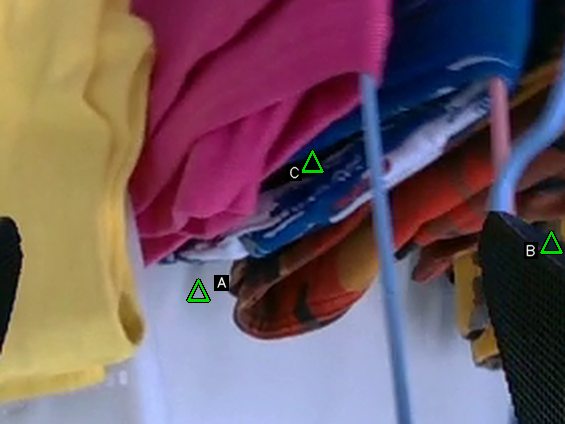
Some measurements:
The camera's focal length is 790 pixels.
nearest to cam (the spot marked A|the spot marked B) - The spot marked B
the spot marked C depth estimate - 12.8 inches
